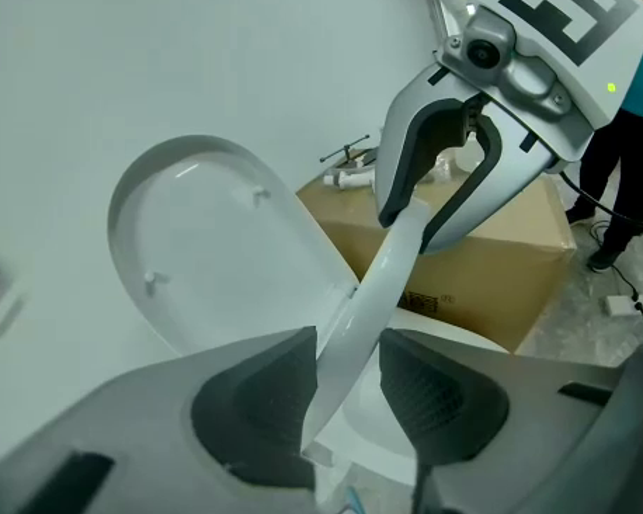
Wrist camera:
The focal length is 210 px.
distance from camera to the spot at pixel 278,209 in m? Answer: 0.46
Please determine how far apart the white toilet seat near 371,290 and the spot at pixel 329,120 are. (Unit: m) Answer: 0.89
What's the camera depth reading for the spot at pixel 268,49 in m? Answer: 0.52
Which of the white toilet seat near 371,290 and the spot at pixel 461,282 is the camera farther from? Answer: spot at pixel 461,282
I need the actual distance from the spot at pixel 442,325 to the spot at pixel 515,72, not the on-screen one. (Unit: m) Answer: 0.52
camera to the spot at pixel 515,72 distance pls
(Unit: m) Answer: 0.05
